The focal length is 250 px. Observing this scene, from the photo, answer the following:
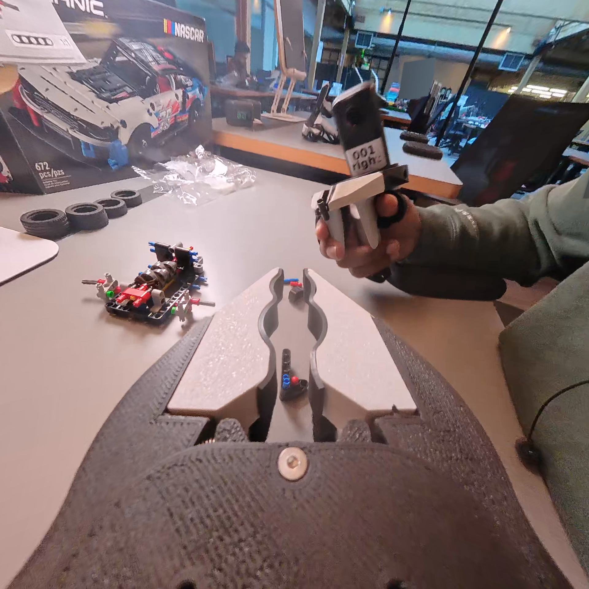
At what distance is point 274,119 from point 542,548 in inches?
49.72

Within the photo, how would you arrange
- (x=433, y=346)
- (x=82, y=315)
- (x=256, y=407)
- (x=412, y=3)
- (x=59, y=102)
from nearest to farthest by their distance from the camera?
(x=256, y=407) < (x=82, y=315) < (x=433, y=346) < (x=59, y=102) < (x=412, y=3)

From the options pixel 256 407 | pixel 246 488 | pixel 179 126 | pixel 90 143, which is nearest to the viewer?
pixel 246 488

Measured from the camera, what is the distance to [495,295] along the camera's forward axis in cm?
34.0

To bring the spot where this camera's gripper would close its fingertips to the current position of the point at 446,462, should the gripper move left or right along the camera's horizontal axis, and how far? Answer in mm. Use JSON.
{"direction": "right", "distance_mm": 33}

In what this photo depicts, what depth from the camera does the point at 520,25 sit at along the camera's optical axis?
14.781ft

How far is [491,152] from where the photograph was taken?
95.9cm

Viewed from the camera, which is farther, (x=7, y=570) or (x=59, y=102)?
(x=59, y=102)

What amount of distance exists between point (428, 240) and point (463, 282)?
89mm

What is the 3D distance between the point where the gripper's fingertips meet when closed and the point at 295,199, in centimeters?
43.1

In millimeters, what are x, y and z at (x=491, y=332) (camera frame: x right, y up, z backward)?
(233, -46, -292)

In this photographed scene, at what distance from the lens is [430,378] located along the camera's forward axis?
0.07 metres

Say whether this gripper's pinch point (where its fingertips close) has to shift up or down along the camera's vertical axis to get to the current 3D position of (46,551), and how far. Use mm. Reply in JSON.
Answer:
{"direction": "down", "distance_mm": 58}

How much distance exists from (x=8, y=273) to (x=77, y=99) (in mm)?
311

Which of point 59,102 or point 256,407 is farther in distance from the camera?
point 59,102

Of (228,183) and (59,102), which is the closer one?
(59,102)

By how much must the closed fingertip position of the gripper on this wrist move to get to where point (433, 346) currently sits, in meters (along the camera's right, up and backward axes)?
(0.148, -0.070, -0.111)

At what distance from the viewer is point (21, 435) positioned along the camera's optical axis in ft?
0.51

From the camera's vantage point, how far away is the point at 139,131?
0.48m

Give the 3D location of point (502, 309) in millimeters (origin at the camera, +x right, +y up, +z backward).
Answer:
(279, -20, -332)

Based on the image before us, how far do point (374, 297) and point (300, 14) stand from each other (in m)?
1.33

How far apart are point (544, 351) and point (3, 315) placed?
0.48m

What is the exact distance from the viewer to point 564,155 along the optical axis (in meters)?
2.49

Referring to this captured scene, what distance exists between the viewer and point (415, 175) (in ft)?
1.89

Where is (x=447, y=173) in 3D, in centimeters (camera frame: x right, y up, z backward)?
(39.7, 31.4, -64.2)

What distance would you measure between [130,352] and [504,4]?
25.389 ft

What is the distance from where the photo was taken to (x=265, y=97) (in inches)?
129.47
